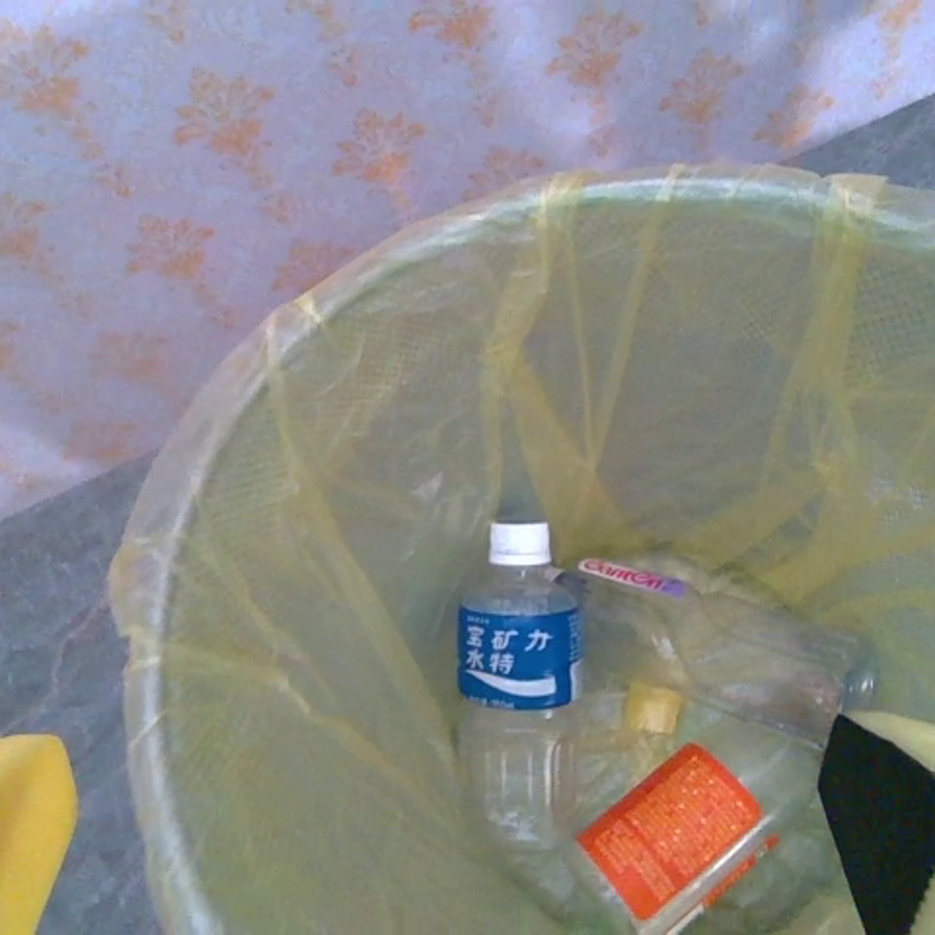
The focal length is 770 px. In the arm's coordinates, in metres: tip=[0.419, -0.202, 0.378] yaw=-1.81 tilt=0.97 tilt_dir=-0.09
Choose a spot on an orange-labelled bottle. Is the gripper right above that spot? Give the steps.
Orange-labelled bottle: at (678, 826)
Going straight down, the gripper lands at: (595, 851)
Offset right in the picture: about 0.038 m
Offset up in the picture: about 0.009 m
Picture right, in the arm's axes = (cos(yaw), sin(yaw)) = (cos(-1.81), sin(-1.81)) = (-0.237, -0.972)
Picture up, in the arm's axes = (-sin(yaw), cos(yaw)) = (0.972, -0.237)
Move = offset right * picture right + offset up * picture up = 0.038 * (-0.237, -0.972) + 0.009 * (0.972, -0.237) = (0.000, -0.039) m
Target = tip + move = (0.419, -0.202) + (0.000, -0.039) = (0.419, -0.241) m
Distance to move = sqrt(0.000^2 + (-0.039)^2) = 0.039 m
Lined up (within 0.02 m)? 0.039 >= 0.02, so no
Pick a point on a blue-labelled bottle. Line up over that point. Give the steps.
Blue-labelled bottle: at (519, 657)
Going straight down, the gripper lands at: (595, 851)
Offset right in the picture: about -0.026 m
Offset up in the picture: about 0.083 m
Picture right, in the arm's axes = (cos(yaw), sin(yaw)) = (cos(-1.81), sin(-1.81)) = (-0.237, -0.972)
Picture up, in the arm's axes = (-sin(yaw), cos(yaw)) = (0.972, -0.237)
Move = offset right * picture right + offset up * picture up = -0.026 * (-0.237, -0.972) + 0.083 * (0.972, -0.237) = (0.087, 0.006) m
Target = tip + move = (0.419, -0.202) + (0.087, 0.006) = (0.506, -0.196) m
Distance to move = sqrt(0.087^2 + 0.006^2) = 0.087 m
Lined up before the move (within 0.02 m)? 0.087 >= 0.02, so no
